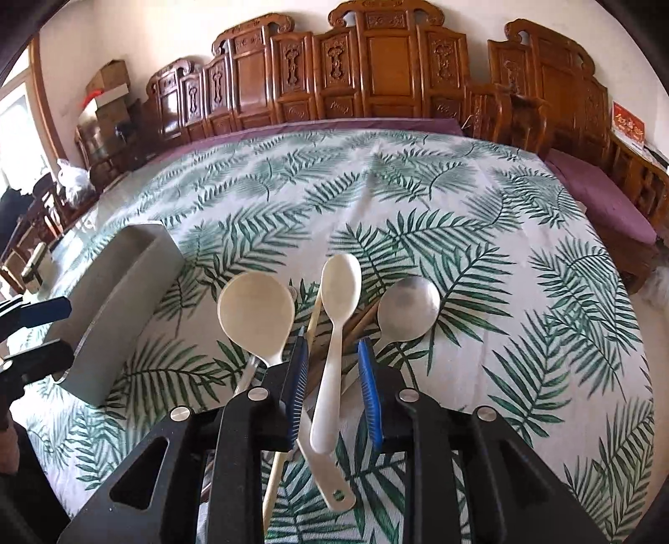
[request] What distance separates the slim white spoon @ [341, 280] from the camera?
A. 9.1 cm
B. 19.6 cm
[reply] B
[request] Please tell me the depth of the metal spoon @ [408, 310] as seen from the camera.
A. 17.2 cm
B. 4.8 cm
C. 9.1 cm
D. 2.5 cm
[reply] A
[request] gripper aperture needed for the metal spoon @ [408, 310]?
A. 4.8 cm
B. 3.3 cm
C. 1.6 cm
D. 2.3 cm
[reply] A
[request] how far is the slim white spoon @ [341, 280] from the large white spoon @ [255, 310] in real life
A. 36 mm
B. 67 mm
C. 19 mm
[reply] B
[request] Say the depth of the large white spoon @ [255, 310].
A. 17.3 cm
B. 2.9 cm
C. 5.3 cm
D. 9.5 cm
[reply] A
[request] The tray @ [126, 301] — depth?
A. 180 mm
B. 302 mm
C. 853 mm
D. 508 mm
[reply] A
